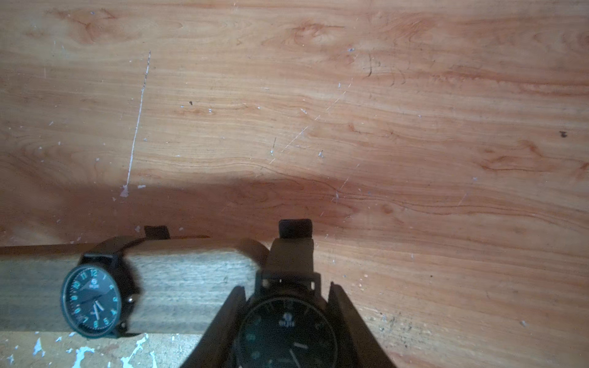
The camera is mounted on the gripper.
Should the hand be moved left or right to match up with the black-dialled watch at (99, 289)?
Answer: Left.
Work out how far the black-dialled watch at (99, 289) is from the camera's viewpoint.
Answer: ~12.2 centimeters.
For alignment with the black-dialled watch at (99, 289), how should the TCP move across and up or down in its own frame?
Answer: Left by 11.3 centimeters, down by 2.1 centimeters.
